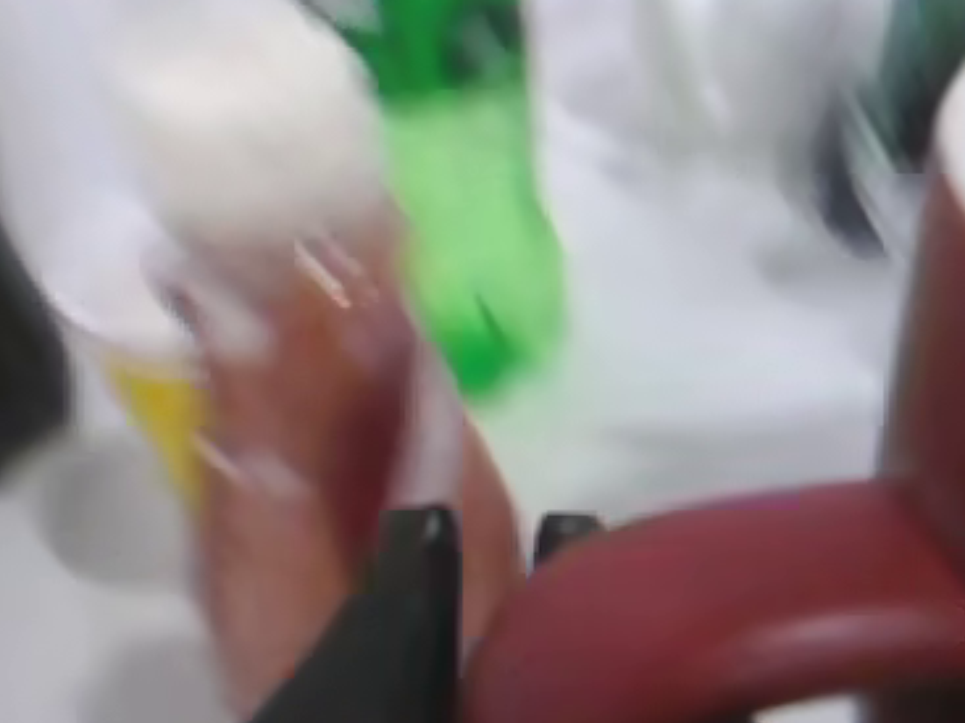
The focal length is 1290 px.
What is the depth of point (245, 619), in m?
0.198
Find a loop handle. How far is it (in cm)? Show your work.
Location: (727, 590)
Edges: (464, 722), (938, 549)
Span in the image = √((938 - 464)² + (722 - 549)²) = 505 px
Actual span ≈ 3.1 cm
Distance from the camera = focal length × actual span / span in the image = 1290 × 3.1 / 505 = 7.9 cm
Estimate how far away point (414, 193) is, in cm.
33.6
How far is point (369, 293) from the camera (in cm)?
17.8
